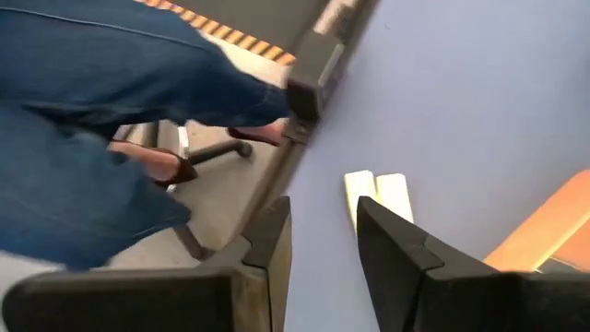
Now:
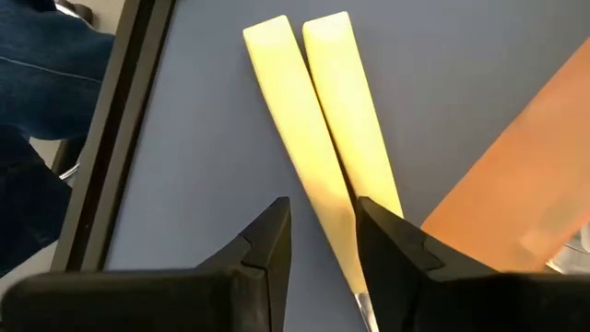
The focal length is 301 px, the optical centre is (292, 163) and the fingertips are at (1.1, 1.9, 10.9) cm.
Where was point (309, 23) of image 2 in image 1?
[380, 177]
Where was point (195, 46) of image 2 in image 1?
[313, 179]
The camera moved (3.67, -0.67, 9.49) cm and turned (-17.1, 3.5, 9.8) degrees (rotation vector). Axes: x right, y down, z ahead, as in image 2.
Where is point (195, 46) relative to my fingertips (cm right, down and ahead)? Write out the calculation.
In image 1: (313, 179)
Lens distortion: small
Corrected for the turn = (313, 179) rotated by (17.1, -3.5, -9.8) degrees = (290, 86)
Disparity in x = 290 − 195 = 95 px
Pixels from centre = 290 − 292 = -2 px
Depth = (focal length × move right − pixels from centre × move ahead) / disparity = (301 × 3.67 − (-2) × 9.49) / 95 = (1104.67 − (-18.98)) / 95 = 1123.65 / 95 = 11.8 cm
Right of the camera = (x − centre x) × depth / focal length = (195 − 292) × 11.8 / 301 = -3.8 cm
Down from the camera = (y − centre y) × depth / focal length = (46 − 163) × 11.8 / 301 = -4.6 cm
Offset = (right, down, depth) − fingertips = (-3.8, -4.6, 11.8) − (1.1, 1.9, 10.9) = (-4.9, -6.5, 0.9) cm
Is that point where the fingertips would close? no
